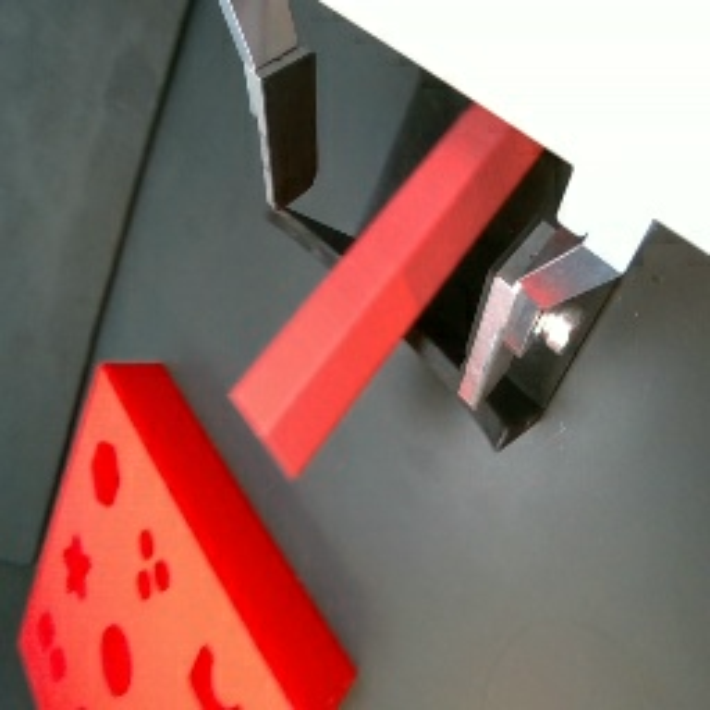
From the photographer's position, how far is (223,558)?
0.830 feet

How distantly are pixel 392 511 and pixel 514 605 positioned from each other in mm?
69

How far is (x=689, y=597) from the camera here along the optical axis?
16.9cm

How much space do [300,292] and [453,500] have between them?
13.0 centimetres

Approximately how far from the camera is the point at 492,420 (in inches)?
5.57

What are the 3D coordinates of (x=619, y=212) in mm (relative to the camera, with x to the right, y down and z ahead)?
(54, -22, 85)

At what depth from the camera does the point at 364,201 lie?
249 millimetres

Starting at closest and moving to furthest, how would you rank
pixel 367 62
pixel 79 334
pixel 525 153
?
pixel 525 153 < pixel 367 62 < pixel 79 334

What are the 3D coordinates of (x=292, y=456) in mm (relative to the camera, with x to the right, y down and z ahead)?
(-17, 23, 138)

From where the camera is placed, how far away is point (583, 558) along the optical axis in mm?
188

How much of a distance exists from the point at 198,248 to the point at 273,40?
204 mm

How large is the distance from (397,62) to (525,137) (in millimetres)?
99

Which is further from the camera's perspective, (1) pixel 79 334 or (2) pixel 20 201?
(1) pixel 79 334

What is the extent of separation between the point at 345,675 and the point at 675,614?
16.1 cm

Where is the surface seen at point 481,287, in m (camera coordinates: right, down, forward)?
(0.063, -0.025, 0.205)

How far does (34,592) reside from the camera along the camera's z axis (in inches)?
14.24

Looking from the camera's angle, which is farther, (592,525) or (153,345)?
(153,345)

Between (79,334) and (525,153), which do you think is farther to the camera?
(79,334)

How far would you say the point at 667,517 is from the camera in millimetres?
172

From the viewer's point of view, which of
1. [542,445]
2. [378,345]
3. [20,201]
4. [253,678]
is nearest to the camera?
[378,345]

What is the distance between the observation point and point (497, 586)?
0.683 ft

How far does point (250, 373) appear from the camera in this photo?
14.1 cm

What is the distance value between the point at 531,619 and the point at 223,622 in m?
0.16
